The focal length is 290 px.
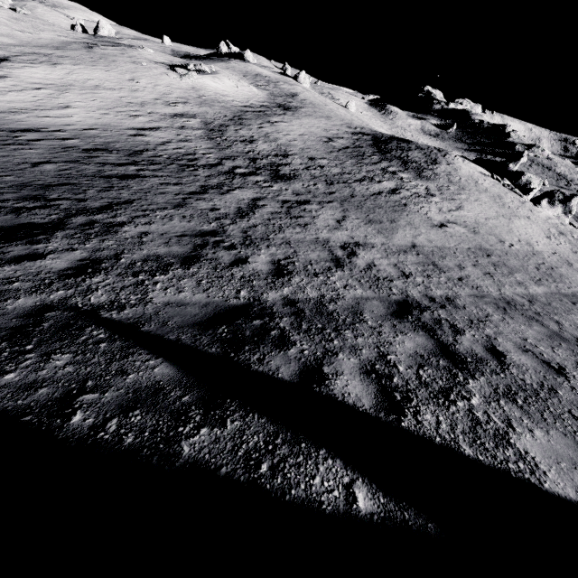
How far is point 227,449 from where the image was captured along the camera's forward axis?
2674 mm

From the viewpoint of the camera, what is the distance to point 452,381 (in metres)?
4.47

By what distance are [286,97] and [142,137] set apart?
119 feet

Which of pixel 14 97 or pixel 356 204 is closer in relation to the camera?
pixel 356 204

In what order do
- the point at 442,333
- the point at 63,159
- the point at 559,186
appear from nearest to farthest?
the point at 442,333, the point at 63,159, the point at 559,186

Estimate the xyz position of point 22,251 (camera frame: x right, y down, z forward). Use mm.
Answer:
(-5299, -744, 5738)

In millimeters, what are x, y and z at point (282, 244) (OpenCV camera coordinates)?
(-209, -1380, 8922)

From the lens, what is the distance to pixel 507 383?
187 inches

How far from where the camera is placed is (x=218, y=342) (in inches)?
168

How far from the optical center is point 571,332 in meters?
7.44

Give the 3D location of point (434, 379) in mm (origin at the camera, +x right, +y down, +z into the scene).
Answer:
(2224, 1384, 4406)

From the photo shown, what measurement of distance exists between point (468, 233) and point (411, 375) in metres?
13.5

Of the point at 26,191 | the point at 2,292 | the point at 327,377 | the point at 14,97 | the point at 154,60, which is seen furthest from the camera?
the point at 154,60

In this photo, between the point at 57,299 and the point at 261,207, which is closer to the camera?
the point at 57,299

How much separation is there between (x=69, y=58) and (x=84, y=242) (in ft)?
113

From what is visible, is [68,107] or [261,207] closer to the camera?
[261,207]

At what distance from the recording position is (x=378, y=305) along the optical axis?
6.67 m

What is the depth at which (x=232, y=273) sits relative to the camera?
6.64 meters

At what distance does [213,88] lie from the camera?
3441 cm

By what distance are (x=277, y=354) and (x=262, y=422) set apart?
50.0 inches

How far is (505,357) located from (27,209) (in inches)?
469

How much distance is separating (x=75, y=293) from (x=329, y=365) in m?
4.36

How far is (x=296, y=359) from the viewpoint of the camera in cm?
416
